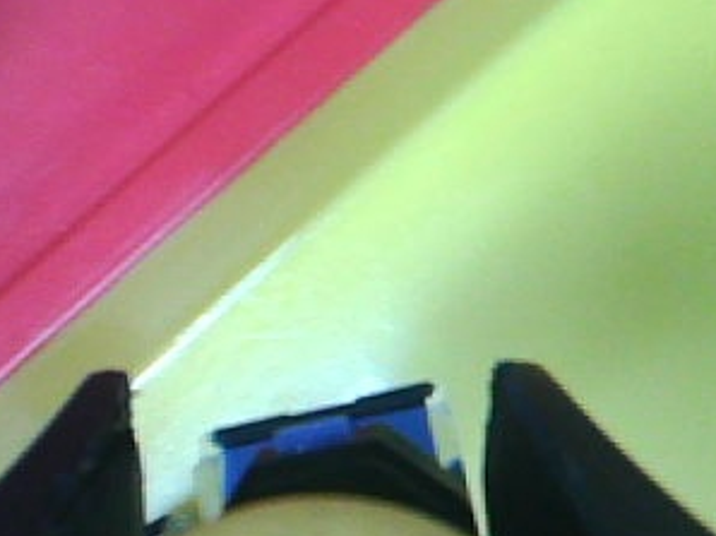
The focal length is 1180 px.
Operator: If I drew a straight line from pixel (315, 135) to pixel (421, 364), how long would it be? (Unit: inches)
Robot: 2.1 in
Operator: Checking: how far is pixel (188, 292) from pixel (397, 222)? (Unit: inches)
Robot: 1.9 in
Operator: Pixel (392, 477) to pixel (181, 243), how far? (Unit: inches)
Robot: 5.9 in
Operator: Give me the depth of pixel (520, 248). (Unit: inches)
Robot: 10.0 in
